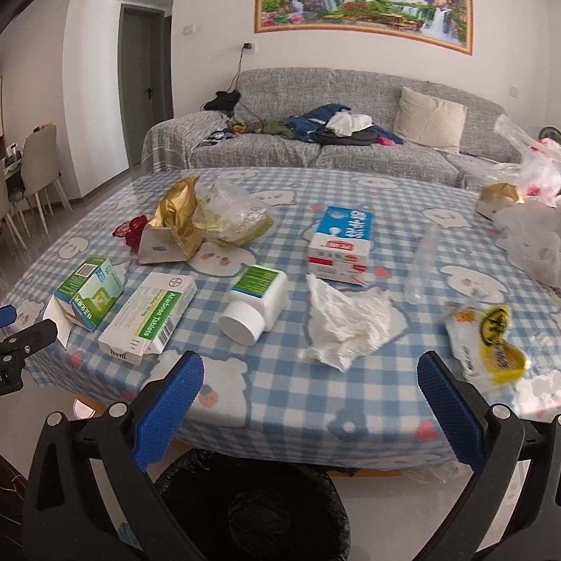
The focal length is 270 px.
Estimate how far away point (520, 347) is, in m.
0.226
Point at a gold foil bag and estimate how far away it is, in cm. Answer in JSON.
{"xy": [179, 216], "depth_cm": 32.7}
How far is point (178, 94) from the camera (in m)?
1.549
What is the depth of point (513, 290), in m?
0.301
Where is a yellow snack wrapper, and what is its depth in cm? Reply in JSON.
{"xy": [490, 341], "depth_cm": 22.1}
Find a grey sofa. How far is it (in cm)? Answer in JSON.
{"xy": [332, 155], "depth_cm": 105.3}
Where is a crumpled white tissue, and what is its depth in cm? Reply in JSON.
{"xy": [350, 322], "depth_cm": 22.4}
